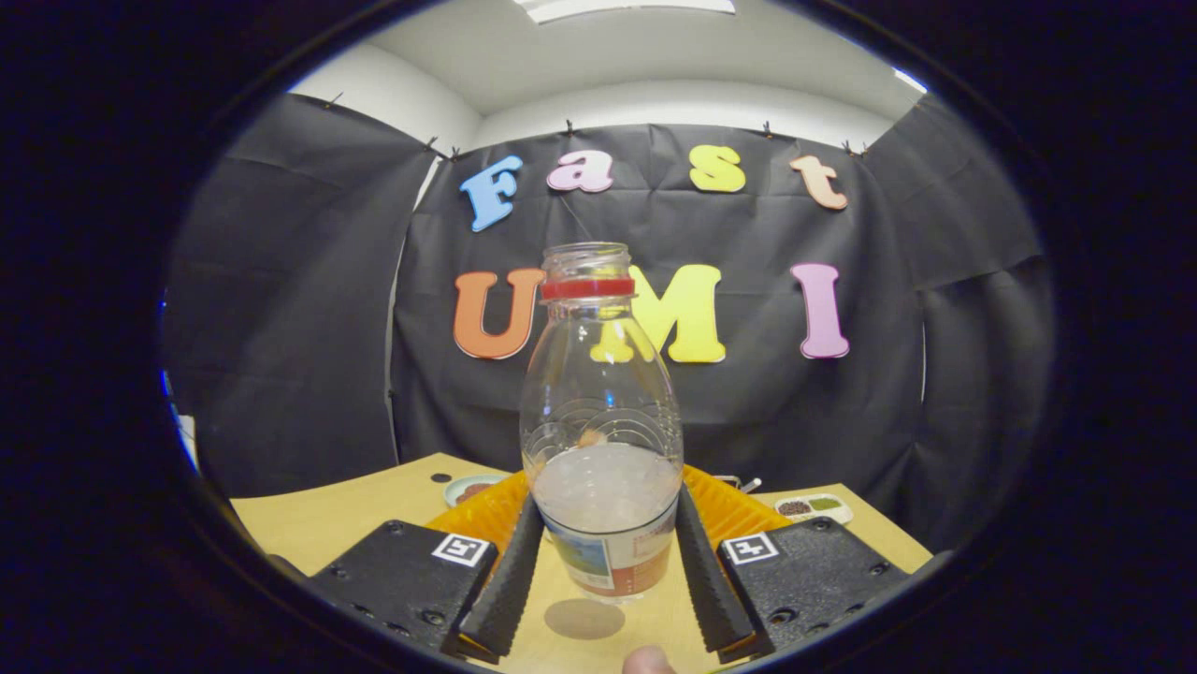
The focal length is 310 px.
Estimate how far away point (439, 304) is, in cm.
91.2
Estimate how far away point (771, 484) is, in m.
0.643
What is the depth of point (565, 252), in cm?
9.4
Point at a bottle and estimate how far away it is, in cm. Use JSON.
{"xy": [600, 419], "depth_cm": 9.3}
